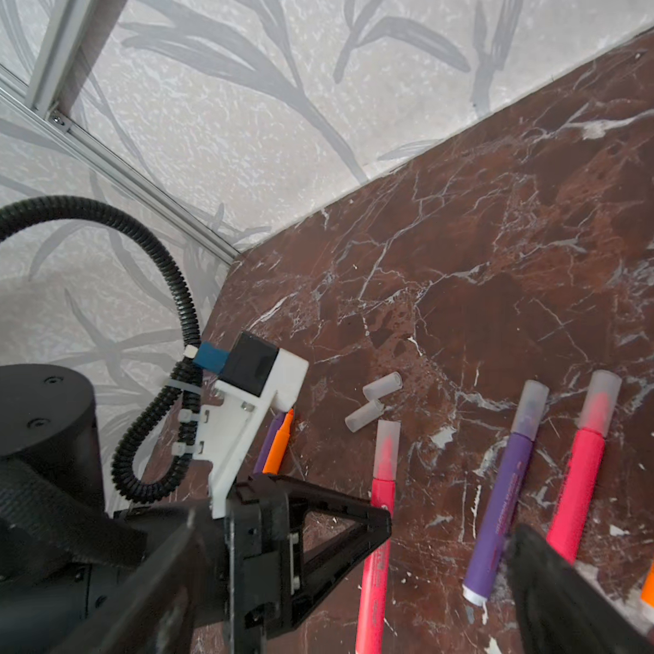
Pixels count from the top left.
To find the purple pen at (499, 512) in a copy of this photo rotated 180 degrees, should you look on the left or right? left
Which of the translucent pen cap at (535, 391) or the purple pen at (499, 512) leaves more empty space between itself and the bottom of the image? the translucent pen cap
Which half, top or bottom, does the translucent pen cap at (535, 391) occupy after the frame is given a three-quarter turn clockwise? top
